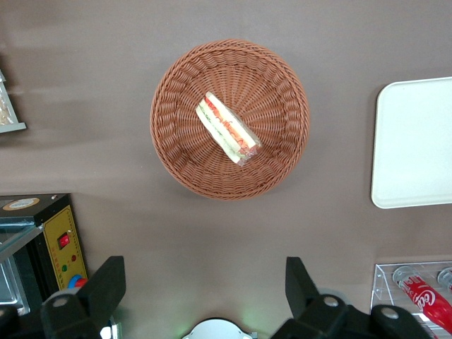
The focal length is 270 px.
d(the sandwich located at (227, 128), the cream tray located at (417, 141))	15.8 inches
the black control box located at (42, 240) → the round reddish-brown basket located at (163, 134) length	11.7 inches
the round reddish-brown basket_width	11.4 inches
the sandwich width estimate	2.1 inches
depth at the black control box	19.8 inches
